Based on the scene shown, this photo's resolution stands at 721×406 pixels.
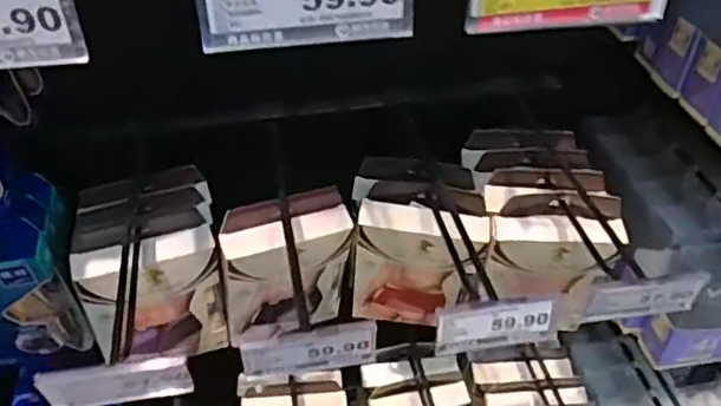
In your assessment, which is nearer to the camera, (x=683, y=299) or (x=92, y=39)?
(x=683, y=299)

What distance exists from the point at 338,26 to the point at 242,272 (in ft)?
1.243

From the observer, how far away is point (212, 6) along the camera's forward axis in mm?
313

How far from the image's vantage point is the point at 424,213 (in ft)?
2.220

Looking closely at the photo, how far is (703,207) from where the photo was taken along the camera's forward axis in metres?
0.700

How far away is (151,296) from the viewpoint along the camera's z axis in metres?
0.659

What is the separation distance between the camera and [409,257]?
2.297 feet

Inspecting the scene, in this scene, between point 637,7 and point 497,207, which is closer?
point 637,7

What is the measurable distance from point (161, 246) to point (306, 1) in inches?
15.91

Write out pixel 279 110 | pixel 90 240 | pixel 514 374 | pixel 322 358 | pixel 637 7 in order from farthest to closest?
pixel 514 374
pixel 279 110
pixel 90 240
pixel 322 358
pixel 637 7

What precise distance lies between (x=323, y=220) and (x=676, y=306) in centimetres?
32.6

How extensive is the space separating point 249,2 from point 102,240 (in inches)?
15.59

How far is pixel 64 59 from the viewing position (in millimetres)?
311

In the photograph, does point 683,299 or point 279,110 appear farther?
point 279,110

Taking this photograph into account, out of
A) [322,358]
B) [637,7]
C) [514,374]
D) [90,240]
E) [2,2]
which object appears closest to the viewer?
[2,2]

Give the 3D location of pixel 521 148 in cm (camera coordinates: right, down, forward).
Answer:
(17.4, -5.9, 74.0)

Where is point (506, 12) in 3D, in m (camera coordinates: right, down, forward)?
(0.073, -0.095, 0.342)

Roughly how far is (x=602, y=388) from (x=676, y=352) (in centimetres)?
19.2

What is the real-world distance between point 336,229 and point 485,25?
0.365 metres

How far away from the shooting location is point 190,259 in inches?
25.85

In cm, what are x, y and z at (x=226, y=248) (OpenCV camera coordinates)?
(-12.7, 4.3, 65.0)

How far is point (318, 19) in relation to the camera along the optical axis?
1.067ft

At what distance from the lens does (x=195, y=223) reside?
66.7cm
